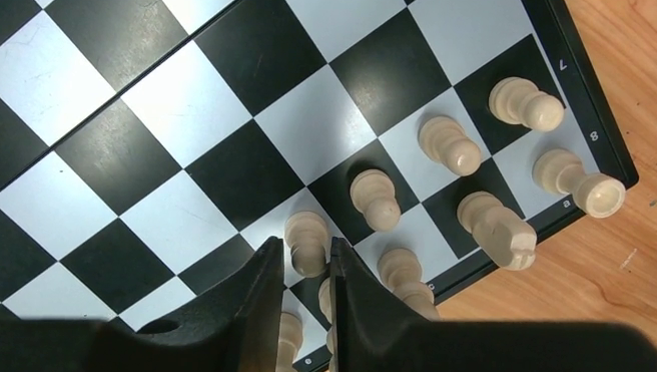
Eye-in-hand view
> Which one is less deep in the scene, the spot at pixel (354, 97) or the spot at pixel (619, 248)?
the spot at pixel (354, 97)
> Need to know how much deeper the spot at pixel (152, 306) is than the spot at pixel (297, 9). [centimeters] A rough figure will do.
3 centimeters
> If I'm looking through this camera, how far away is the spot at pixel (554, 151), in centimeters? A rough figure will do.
16 centimeters
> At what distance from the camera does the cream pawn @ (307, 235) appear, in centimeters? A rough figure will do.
15 centimeters
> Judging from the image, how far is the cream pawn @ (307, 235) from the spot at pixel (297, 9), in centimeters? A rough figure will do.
8 centimeters
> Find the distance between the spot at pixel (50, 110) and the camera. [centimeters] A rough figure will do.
14 centimeters
